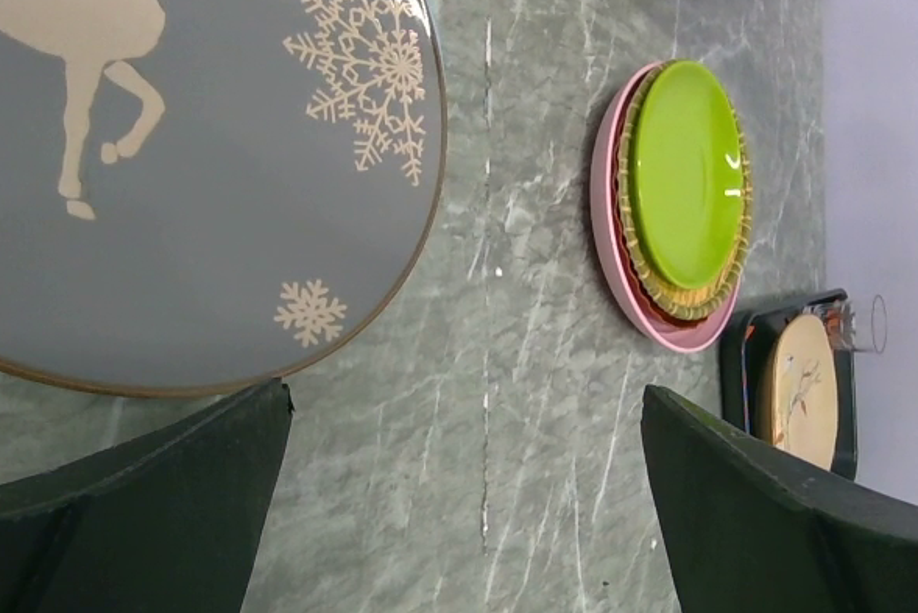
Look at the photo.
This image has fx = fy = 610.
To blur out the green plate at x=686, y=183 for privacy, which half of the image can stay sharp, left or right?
left
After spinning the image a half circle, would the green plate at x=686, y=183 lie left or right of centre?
left
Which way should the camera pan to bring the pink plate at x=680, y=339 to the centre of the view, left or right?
right
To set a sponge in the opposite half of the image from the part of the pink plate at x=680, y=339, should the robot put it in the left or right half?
left
